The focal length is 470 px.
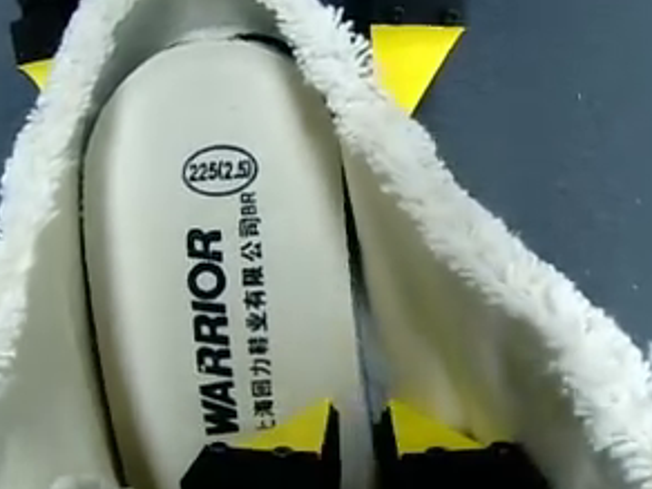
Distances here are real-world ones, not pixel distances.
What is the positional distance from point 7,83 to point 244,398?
0.420 feet

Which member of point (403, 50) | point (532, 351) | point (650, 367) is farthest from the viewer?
point (650, 367)

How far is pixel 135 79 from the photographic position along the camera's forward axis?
0.098 meters

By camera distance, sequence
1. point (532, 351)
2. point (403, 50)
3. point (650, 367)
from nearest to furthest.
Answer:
point (532, 351)
point (403, 50)
point (650, 367)

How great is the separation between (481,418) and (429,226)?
0.042 meters

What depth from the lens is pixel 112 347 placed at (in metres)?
0.096

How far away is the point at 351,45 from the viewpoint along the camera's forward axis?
0.085m

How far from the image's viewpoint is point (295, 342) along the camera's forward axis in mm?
101

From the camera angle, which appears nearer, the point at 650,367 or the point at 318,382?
the point at 318,382

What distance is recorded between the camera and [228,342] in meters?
0.099

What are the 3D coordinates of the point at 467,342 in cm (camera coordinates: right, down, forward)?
(2.6, 1.9, 8.5)

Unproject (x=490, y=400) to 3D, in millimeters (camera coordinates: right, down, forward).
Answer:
(31, 31, 84)

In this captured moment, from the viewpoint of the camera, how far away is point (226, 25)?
100 mm

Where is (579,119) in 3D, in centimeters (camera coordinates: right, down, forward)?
(7.9, -3.9, 13.0)

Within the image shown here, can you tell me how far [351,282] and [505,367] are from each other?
0.040 m

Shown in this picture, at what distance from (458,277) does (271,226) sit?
1.66 inches

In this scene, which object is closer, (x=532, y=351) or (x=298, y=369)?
(x=532, y=351)

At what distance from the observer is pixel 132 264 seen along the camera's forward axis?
3.84 inches

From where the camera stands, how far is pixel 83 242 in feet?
0.315

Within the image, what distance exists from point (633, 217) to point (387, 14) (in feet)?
0.343

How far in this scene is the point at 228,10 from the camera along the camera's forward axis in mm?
96
